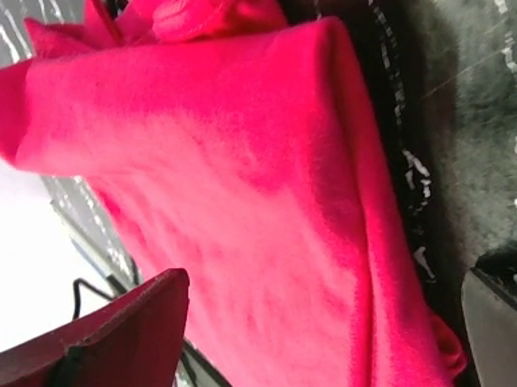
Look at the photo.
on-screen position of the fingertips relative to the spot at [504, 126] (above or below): below
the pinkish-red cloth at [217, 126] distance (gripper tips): 5.2cm
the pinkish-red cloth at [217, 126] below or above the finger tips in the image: above
